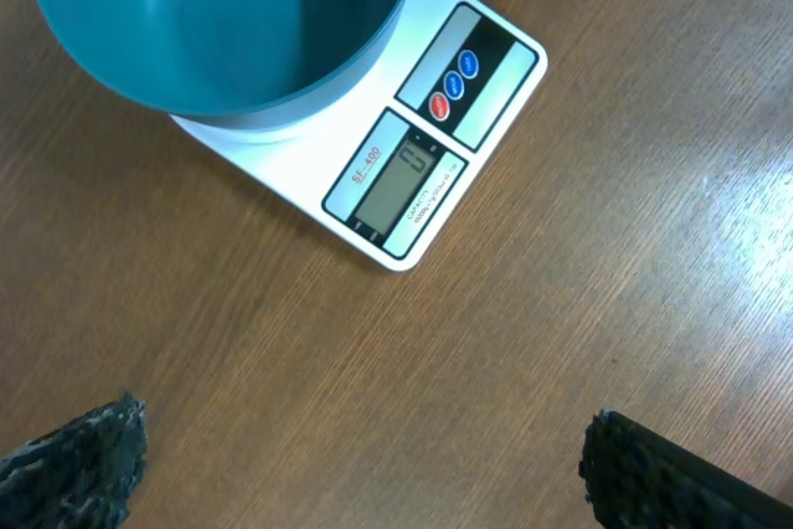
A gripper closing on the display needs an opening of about 2.0 cm.
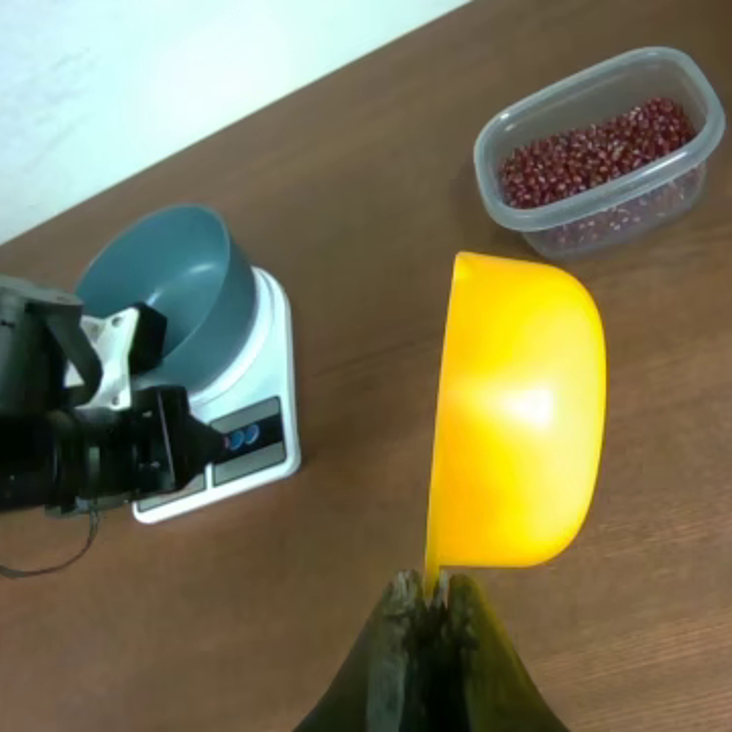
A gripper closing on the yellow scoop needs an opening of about 2.4 cm.
